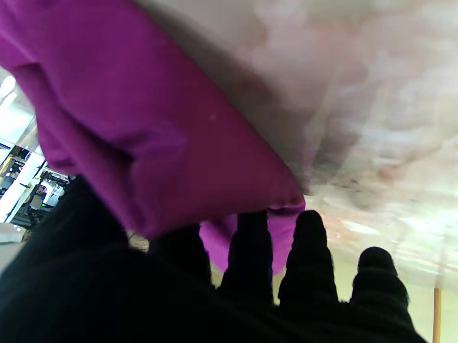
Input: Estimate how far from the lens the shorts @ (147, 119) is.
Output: Approx. 8.3 cm
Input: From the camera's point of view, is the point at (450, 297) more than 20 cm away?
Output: Yes
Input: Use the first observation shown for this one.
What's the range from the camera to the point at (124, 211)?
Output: Approx. 8.4 cm
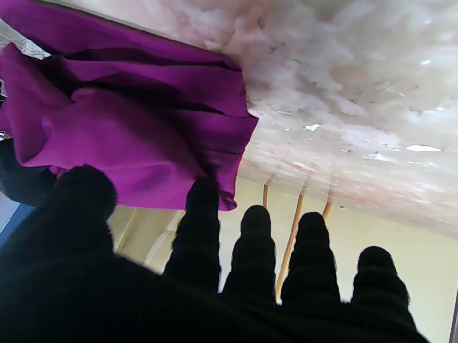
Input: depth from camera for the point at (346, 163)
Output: Approx. 24.2 cm
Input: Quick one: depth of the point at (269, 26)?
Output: Approx. 10.9 cm
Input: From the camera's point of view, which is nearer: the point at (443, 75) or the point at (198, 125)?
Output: The point at (443, 75)
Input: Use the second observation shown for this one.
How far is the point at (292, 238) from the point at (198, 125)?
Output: Approx. 47.0 cm
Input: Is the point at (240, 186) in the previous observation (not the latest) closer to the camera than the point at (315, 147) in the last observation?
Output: Yes
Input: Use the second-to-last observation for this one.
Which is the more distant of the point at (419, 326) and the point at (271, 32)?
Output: The point at (419, 326)
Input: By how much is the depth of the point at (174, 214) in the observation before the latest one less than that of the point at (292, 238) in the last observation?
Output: 49.7 cm
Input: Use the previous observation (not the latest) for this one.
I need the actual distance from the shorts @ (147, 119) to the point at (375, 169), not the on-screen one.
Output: Approx. 9.1 cm
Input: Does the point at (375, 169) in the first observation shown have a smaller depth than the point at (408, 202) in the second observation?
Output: Yes
